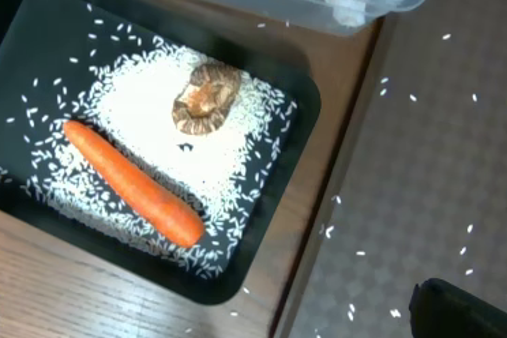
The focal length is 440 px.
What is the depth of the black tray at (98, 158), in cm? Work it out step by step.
True span ≈ 20.6 cm
Edge pixels: (62, 239), (166, 11)
Apparent span = √((166 − 62)² + (239 − 11)²) = 251 px
Depth = focal length × true span ÷ apparent span = 440 × 20.6 ÷ 251 = 36.1 cm
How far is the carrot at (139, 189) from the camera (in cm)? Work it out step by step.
True span ≈ 13.9 cm
Edge pixels: (64, 124), (198, 240)
Apparent span = √((198 − 64)² + (240 − 124)²) = 177 px
Depth = focal length × true span ÷ apparent span = 440 × 13.9 ÷ 177 = 34.6 cm
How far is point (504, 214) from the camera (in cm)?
35.9
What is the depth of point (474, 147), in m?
0.36
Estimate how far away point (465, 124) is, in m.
0.36
